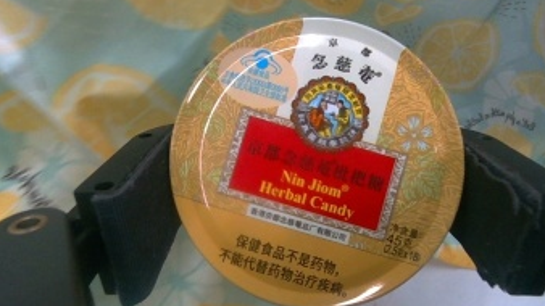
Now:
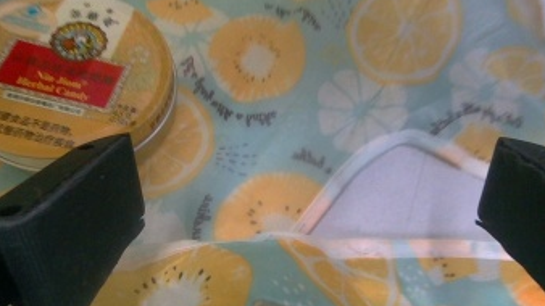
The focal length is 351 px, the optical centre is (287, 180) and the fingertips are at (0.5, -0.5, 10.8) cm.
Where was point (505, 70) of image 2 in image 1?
[527, 87]
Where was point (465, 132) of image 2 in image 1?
[490, 129]
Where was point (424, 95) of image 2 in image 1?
[464, 100]
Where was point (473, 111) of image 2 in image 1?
[498, 115]
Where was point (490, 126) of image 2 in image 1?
[511, 127]
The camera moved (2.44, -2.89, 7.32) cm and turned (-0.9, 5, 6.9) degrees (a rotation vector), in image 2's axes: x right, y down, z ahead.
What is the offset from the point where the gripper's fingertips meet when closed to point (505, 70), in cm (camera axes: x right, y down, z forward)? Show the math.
Same point in image 1: (527, 87)
Lens distortion: small
Without the rotation = (527, 87) rotated by (0.9, -5, -6.9) degrees = (473, 61)
Disparity in x = 473 - 505 = -32 px
Pixels from centre = 473 - 287 = 186 px
Depth = (focal length * move right - pixels from centre * move ahead) / disparity = (351 * 2.44 - 186 * 7.32) / (-32) = (856.44 - 1361.52) / (-32) = -505.08 / (-32) = 15.8 cm
Right of the camera = (x - centre x) * depth / focal length = (505 - 287) * 15.8 / 351 = 9.8 cm
Down from the camera = (y - centre y) * depth / focal length = (70 - 180) * 15.8 / 351 = -5.0 cm
From the fingertips = (right, down, depth) - fingertips = (9.8, -5.0, 15.8) - (0.5, -0.5, 10.8) = (9.3, -4.5, 5.0) cm
Between the fingers? no
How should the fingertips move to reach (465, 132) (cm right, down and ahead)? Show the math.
Same point in image 1: (490, 129)
Lens distortion: small
Without the rotation = (490, 129) rotated by (0.9, -5, -6.9) degrees = (444, 104)
Disparity in y = 104 - 132 = -28 px
Pixels from centre = 104 - 180 = -76 px
Depth = (focal length * move down - pixels from centre * move ahead) / disparity = (351 * (-2.89) - (-76) * 7.32) / (-28) = (-1014.39 - (-556.32)) / (-28) = -458.07 / (-28) = 16.4 cm
Right of the camera = (x - centre x) * depth / focal length = (465 - 287) * 16.4 / 351 = 8.3 cm
Down from the camera = (y - centre y) * depth / focal length = (132 - 180) * 16.4 / 351 = -2.2 cm
From the fingertips = (right, down, depth) - fingertips = (8.3, -2.2, 16.4) - (0.5, -0.5, 10.8) = (7.8, -1.7, 5.6) cm
Between the fingers? no
